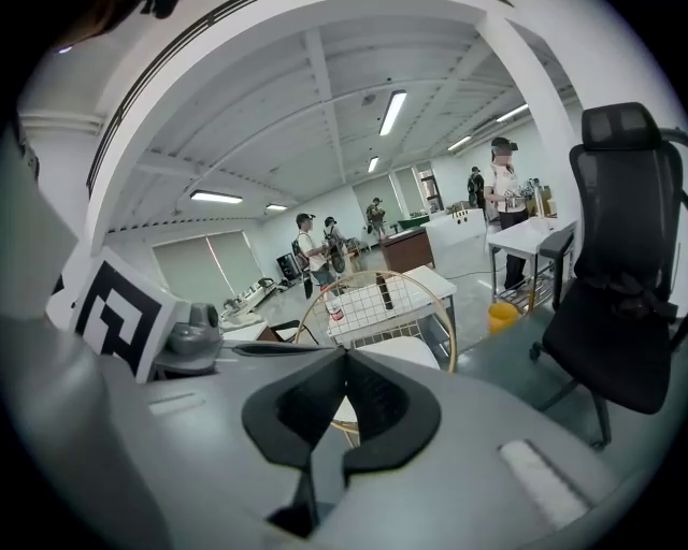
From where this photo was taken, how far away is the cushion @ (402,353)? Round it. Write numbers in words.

Fifty centimetres.

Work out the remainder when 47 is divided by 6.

The remainder is 5.

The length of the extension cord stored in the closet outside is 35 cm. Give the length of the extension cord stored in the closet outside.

The extension cord is 35 cm long.

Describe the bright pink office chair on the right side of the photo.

The office chair on the right is black, not pink, and it has a headrest.

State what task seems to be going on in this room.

Several people wearing headgear seem to be working around tables in a large white room, but the exact task isn't clear.

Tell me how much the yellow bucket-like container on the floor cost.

I can't tell what the yellow container cost from a photo.

